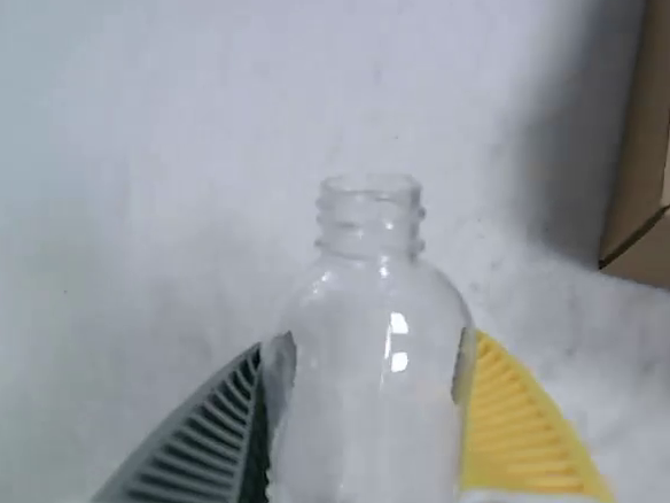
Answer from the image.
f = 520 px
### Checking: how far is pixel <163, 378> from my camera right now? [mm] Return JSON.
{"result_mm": 196}

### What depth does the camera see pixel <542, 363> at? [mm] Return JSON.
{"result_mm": 184}

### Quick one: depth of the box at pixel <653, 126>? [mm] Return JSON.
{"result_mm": 176}

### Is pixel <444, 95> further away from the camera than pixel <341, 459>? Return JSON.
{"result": true}

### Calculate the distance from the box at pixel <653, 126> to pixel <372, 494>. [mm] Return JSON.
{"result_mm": 152}

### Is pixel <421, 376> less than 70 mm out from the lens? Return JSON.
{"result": false}

